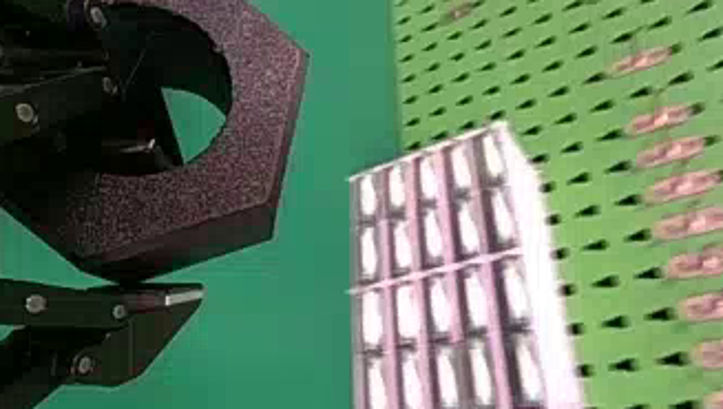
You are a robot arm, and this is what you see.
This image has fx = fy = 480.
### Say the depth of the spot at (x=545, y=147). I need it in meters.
about 0.680 m

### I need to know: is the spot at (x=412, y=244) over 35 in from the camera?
no

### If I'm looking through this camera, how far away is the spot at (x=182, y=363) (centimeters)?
about 37.4 cm

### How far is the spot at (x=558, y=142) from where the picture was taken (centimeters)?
about 67.1 cm

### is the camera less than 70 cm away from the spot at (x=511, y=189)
yes

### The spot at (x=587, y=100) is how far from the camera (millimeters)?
about 668 mm

